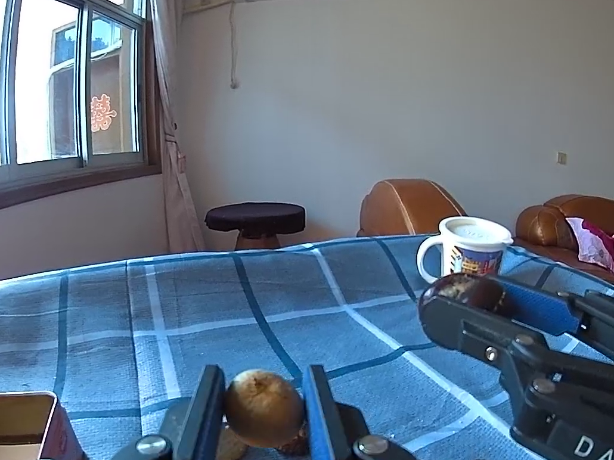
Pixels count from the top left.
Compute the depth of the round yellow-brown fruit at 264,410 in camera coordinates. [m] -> 0.105
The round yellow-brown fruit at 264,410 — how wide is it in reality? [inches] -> 1.0
